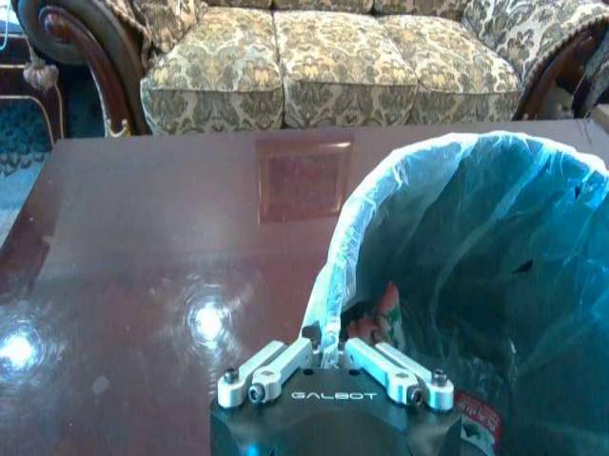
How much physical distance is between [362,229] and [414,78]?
1.222 m

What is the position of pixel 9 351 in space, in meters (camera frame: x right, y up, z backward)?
(-0.455, -0.138, -0.464)

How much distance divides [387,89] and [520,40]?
2.290ft

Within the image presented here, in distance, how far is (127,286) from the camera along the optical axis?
1.791ft

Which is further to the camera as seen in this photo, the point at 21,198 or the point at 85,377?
the point at 21,198

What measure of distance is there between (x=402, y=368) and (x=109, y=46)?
1.261 metres

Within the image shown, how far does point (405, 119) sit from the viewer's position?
131.7 cm

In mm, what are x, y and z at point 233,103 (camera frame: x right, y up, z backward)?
(-285, 357, -1158)

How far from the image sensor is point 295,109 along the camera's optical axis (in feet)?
3.979

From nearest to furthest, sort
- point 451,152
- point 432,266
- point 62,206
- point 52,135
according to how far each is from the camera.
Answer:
point 451,152, point 432,266, point 62,206, point 52,135

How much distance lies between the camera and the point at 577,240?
24.3cm

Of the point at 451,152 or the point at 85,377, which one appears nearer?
the point at 451,152

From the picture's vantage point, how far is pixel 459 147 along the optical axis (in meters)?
0.235

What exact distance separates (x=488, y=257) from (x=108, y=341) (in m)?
0.535

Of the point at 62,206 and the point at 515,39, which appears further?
the point at 515,39

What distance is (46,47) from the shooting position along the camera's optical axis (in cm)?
101.8

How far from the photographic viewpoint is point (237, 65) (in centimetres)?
116.2

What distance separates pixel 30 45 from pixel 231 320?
1.113 metres

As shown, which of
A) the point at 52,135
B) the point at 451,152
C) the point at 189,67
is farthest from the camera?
the point at 52,135

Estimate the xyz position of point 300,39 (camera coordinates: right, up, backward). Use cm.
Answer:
(-4.1, 61.2, -132.2)

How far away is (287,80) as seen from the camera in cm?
117.1

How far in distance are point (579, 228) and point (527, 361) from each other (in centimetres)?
11.3

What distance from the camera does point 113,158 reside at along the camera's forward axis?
29.45 inches
